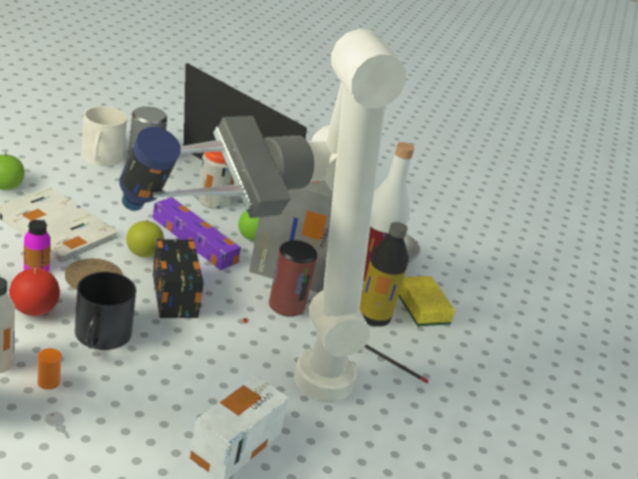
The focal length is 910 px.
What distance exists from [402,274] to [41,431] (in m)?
0.64

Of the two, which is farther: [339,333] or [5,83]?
[5,83]

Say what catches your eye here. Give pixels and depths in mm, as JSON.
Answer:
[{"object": "cylinder", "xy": [49, 368], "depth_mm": 1293}, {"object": "mug", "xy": [104, 136], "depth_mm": 1838}, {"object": "pencil", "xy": [397, 363], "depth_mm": 1513}]

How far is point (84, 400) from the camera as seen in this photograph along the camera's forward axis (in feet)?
4.30

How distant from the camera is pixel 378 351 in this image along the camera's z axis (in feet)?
5.01

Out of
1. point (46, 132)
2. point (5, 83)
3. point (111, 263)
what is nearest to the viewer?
point (111, 263)

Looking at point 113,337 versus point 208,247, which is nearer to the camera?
point 113,337

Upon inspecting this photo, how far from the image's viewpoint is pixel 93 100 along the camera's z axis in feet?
6.95

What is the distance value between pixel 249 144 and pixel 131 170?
0.599ft

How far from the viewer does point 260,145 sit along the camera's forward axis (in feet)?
4.01

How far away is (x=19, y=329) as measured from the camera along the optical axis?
141.1 cm

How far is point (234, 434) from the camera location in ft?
3.96

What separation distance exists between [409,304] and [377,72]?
63.6cm

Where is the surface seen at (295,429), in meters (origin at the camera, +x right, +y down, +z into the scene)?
(-0.035, 0.283, 1.347)

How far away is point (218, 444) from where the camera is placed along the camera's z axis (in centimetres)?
120.8

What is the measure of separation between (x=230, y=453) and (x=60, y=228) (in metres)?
0.63

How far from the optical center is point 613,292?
6.053ft

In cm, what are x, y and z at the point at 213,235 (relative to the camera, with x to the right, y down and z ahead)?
(-19.5, -0.8, 167.2)
